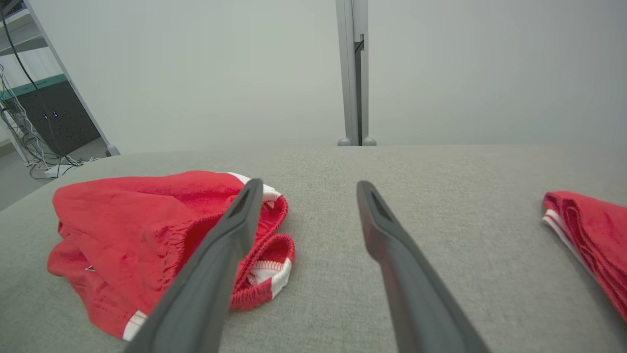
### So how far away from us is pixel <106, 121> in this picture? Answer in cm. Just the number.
89.9

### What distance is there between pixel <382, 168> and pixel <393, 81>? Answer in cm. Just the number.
35.4

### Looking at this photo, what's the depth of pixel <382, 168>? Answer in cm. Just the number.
31.3

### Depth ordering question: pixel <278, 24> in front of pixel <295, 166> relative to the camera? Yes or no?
no

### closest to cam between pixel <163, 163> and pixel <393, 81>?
pixel <163, 163>

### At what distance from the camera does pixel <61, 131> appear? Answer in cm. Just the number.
155.4

